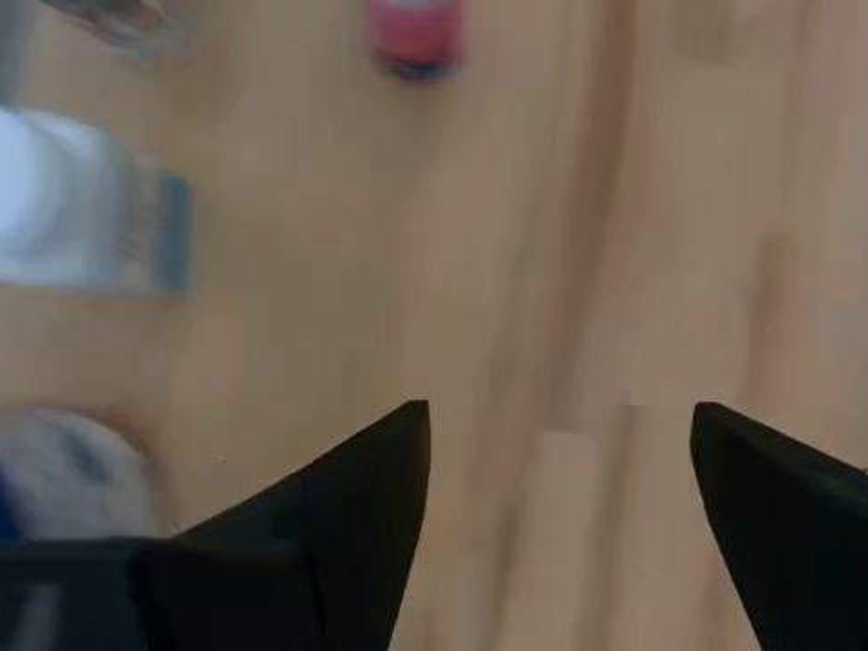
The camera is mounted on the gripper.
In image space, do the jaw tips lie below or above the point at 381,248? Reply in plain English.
In the 2D image, the jaw tips are below the point at 381,248.

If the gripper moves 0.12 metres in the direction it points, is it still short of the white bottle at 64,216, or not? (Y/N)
N

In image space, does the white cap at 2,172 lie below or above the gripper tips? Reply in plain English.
The white cap at 2,172 appears above the gripper tips in the picture.

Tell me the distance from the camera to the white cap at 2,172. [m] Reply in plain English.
About 0.143 metres.

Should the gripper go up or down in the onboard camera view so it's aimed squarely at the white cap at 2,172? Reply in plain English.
The answer is up.

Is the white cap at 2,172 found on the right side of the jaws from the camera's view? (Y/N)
N

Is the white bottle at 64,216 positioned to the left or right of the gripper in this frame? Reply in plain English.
Pretty sure it's left.

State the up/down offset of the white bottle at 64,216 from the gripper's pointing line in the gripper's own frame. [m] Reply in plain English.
Target offset 0.031 metres up.

